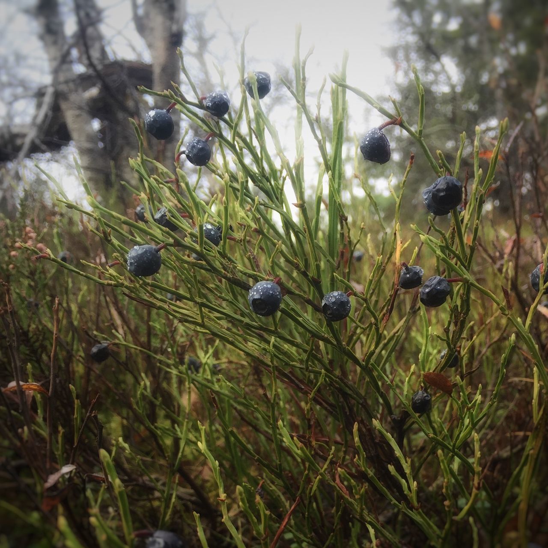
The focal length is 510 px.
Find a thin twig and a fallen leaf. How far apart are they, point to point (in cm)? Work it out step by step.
Thin twig: at (52, 382), depth ≈ 14.0 cm
Fallen leaf: at (26, 388), depth ≈ 15.6 cm
Offset across the image ≈ 1.6 cm
Depth offset = 15.6 - 14.0 = 1.6 cm
Distance = sqrt(offset across the image^2 + depth offset^2) = sqrt(1.6^2 + 1.6^2) = 2.3 cm
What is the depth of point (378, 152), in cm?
14.8
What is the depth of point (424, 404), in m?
0.16
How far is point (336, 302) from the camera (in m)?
0.15
